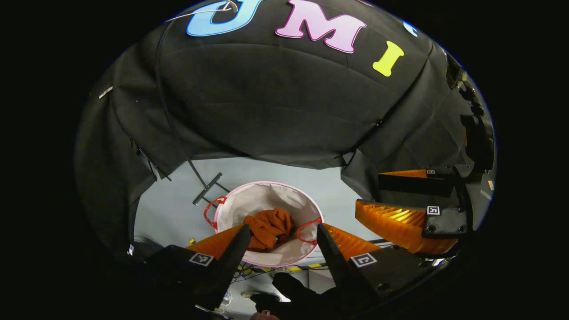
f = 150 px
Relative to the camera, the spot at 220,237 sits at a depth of 11.6 centimetres.
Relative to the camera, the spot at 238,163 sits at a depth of 105.3 centimetres.
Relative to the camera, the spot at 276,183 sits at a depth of 53.7 centimetres.
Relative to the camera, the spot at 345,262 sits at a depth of 7.3 centimetres.
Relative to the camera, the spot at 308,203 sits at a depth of 53.2 centimetres.
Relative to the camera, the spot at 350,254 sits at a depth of 8.1 centimetres.
